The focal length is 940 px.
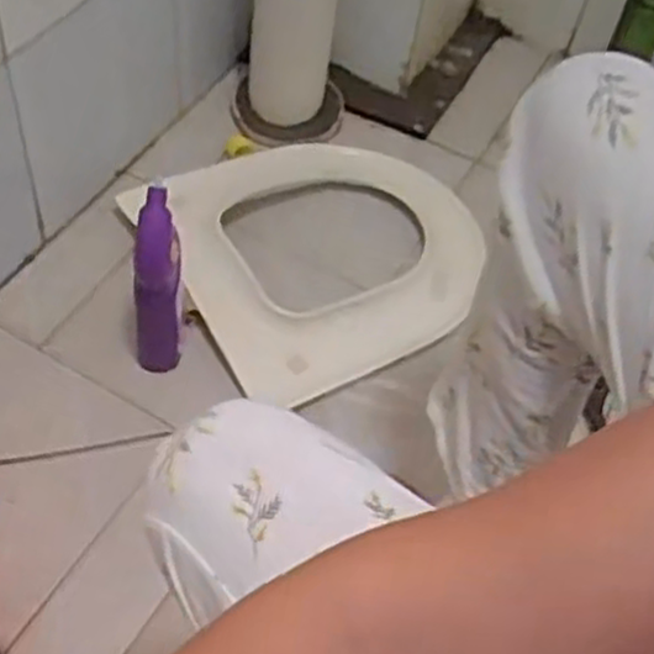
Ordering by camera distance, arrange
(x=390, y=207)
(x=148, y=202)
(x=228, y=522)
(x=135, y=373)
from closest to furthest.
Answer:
(x=228, y=522) → (x=148, y=202) → (x=135, y=373) → (x=390, y=207)

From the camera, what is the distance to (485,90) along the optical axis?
1.539m

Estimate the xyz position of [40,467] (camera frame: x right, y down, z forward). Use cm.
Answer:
(-31.0, 15.1, 98.6)

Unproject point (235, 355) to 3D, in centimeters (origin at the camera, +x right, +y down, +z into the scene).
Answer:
(-10.8, 3.4, 109.2)

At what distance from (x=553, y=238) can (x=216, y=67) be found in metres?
0.924

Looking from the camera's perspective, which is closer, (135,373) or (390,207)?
(135,373)

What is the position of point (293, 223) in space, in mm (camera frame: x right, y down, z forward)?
(-48, -141, 1290)

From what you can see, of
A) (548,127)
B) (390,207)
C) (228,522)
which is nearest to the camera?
(228,522)

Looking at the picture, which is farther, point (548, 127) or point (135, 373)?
point (135, 373)

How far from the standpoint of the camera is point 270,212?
128.0cm

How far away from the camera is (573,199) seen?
25.53 inches

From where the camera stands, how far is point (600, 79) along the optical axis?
658mm

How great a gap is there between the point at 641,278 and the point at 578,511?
358mm

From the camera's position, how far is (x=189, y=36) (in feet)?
4.491

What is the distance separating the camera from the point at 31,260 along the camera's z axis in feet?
3.797

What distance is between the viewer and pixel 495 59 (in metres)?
1.628

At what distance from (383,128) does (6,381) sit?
711 millimetres

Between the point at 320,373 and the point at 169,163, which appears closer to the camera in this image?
the point at 320,373

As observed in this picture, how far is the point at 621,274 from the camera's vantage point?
609 mm

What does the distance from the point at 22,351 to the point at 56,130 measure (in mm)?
323

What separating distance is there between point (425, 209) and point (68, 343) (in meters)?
0.540

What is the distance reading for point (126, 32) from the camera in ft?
3.910

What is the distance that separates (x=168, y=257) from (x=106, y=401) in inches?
8.13
